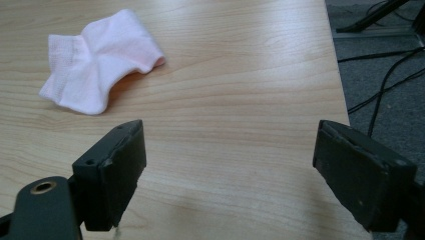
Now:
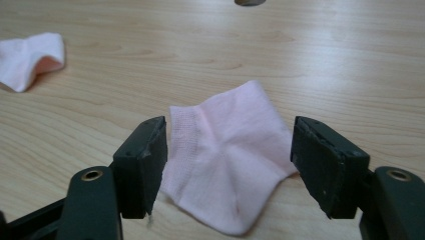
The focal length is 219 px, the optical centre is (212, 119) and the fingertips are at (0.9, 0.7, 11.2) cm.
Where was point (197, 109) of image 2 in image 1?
[79, 37]
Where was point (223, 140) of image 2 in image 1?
[94, 52]
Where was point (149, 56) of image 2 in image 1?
[59, 21]
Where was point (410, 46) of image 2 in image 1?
out of view
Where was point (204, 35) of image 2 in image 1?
out of view
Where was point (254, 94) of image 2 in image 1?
[124, 17]
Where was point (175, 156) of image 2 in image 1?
[54, 70]
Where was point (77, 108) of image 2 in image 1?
out of view
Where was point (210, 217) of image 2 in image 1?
[84, 107]
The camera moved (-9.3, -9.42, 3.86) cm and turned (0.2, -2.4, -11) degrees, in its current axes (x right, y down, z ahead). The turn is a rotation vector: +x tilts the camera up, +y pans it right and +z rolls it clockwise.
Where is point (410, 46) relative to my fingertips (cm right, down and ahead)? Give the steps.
Match in image 1: out of view, so can't triangulate
Estimated depth ≈ 22.7 cm
Right of the camera ≈ 20.8 cm
Down from the camera ≈ -7.7 cm
From the fingertips = (right, down, depth) − fingertips = (20.8, -7.7, 22.7) − (0.9, 0.7, 11.2) = (19.9, -8.4, 11.5) cm
Between the fingers? no
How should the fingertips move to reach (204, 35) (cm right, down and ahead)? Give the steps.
Match in image 1: out of view, so can't triangulate
Estimated depth ≈ 28.6 cm
Right of the camera ≈ -0.9 cm
Down from the camera ≈ -11.1 cm
From the fingertips = (right, down, depth) − fingertips = (-0.9, -11.1, 28.6) − (0.9, 0.7, 11.2) = (-1.8, -11.8, 17.4) cm
Between the fingers? no
